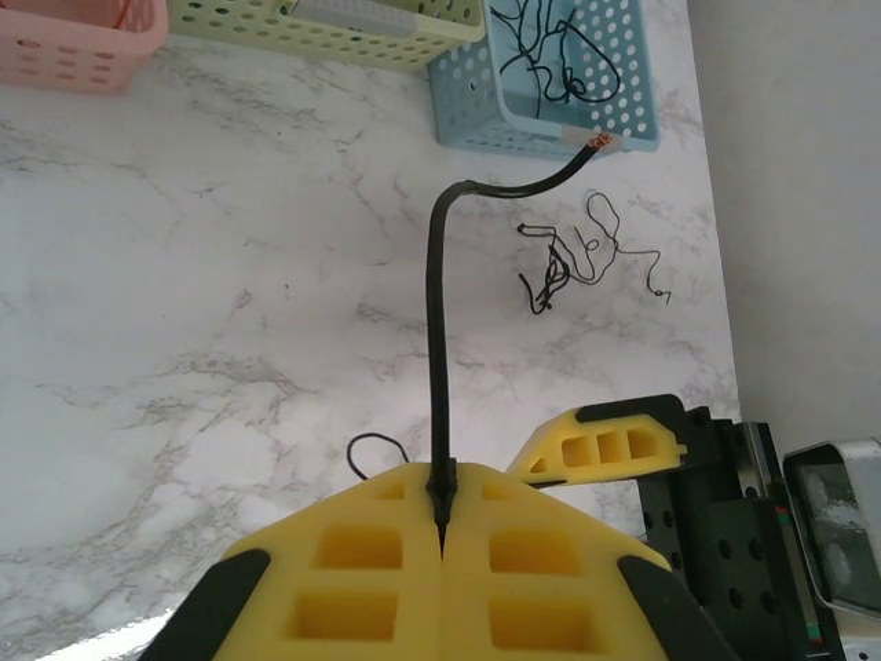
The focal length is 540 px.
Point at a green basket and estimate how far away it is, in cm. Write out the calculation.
Position in the image: (399, 35)
Edges: (196, 35), (482, 35)
Size in pixels = 482 - 196 = 286 px
Actual size ≈ 18.7 cm
Distance from the camera = focal length × actual size / size in pixels = 540 × 18.7 / 286 = 35.3 cm
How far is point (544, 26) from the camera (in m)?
0.531
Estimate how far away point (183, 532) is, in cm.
30.9
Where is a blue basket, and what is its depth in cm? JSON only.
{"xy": [485, 106], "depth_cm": 38.8}
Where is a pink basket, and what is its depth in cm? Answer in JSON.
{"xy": [62, 44], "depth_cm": 22.8}
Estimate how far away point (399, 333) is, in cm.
40.8
